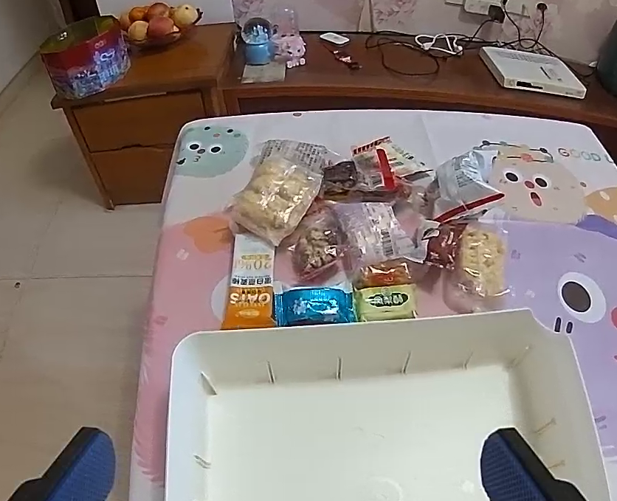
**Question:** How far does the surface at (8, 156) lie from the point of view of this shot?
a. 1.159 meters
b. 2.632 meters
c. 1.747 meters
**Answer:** c

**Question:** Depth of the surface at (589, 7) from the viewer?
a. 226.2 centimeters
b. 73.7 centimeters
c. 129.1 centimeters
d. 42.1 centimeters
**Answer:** c

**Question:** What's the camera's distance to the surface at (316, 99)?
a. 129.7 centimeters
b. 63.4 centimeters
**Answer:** a

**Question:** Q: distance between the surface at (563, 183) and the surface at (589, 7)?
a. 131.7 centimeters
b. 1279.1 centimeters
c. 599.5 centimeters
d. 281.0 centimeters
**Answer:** a

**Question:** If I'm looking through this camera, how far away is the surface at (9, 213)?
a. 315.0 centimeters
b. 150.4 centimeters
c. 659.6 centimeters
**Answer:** b

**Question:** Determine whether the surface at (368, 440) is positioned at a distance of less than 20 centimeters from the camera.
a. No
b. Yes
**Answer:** a

